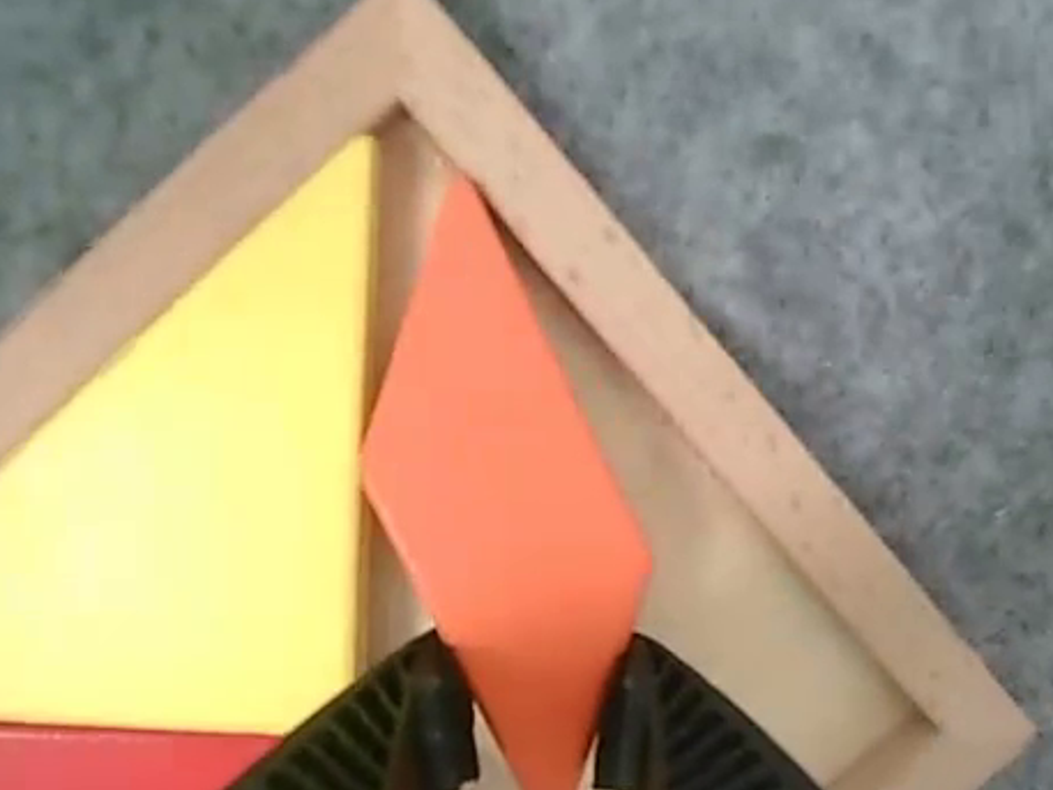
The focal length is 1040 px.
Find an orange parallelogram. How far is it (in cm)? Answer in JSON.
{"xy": [505, 505], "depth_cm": 11.5}
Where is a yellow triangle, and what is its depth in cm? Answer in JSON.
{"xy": [164, 528], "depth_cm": 11.9}
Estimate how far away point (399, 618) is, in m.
0.133
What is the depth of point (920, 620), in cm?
13.4
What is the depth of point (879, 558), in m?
0.131
